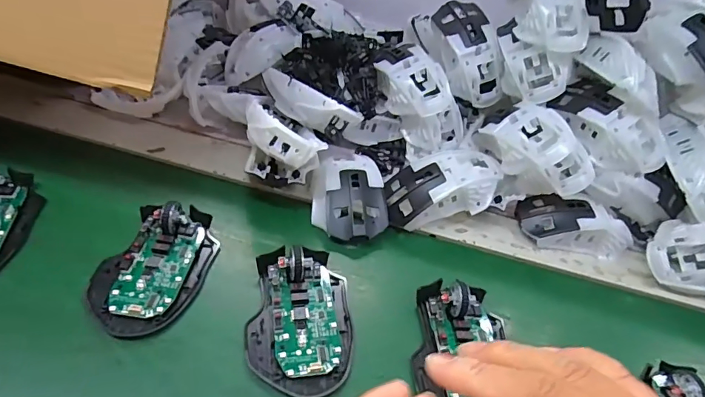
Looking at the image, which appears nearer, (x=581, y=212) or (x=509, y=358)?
(x=509, y=358)

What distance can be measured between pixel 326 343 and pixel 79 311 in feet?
0.56

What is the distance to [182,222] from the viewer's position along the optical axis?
0.36m

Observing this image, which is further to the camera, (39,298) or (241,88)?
(241,88)

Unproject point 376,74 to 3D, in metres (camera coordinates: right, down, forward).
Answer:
(0.025, -0.129, 0.468)

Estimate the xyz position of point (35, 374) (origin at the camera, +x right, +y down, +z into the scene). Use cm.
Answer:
(-19.5, 10.8, 27.6)

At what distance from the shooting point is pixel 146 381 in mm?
281

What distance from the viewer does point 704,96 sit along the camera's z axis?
1.317 ft

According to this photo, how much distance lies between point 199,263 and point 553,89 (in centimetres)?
35.4

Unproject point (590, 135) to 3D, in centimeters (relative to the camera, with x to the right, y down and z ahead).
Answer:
(21.9, -5.8, 41.4)

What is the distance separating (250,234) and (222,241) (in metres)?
0.02

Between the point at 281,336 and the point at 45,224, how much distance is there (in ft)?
0.71

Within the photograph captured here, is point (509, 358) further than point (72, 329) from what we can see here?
No

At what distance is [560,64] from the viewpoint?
0.42 meters

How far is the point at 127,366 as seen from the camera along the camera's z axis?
286mm

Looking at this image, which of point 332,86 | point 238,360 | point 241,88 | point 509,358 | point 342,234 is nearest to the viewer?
point 509,358

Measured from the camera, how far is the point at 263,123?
0.35m

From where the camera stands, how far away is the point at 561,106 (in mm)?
429

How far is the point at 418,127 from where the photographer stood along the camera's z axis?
18.04 inches

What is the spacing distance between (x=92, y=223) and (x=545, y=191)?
1.270 ft

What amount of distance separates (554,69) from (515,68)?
3.5cm

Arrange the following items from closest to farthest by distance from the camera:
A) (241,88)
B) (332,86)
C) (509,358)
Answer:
(509,358), (332,86), (241,88)

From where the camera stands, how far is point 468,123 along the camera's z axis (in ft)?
1.64
